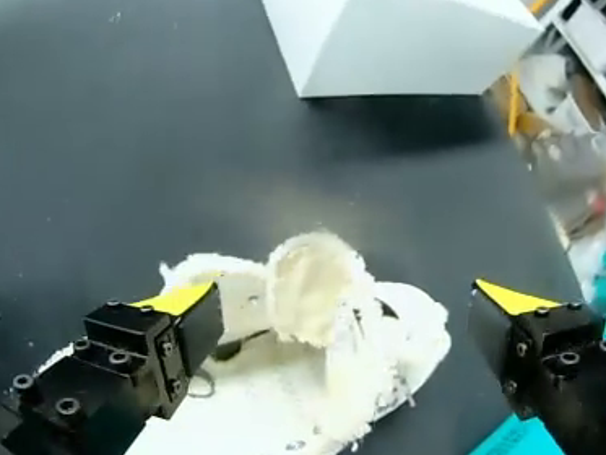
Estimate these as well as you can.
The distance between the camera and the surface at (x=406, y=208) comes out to 31 centimetres.
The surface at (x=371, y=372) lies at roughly 13 centimetres from the camera.
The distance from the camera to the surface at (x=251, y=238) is 25 centimetres.
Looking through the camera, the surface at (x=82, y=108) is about 24 centimetres away.
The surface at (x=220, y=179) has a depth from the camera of 26 centimetres.
